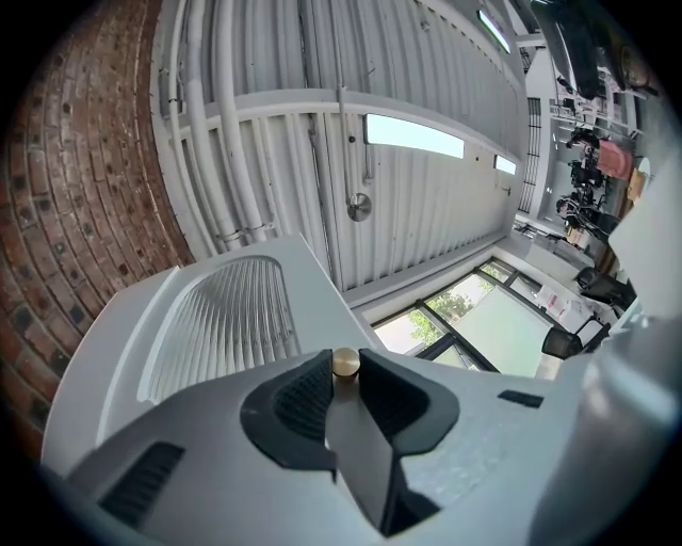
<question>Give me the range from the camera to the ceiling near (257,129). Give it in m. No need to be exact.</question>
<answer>0.85 m</answer>
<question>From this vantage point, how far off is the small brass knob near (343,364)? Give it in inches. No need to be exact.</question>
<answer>4 in</answer>
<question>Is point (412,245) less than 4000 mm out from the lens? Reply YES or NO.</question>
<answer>YES</answer>
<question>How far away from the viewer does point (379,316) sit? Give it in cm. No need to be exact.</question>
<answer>201 cm</answer>
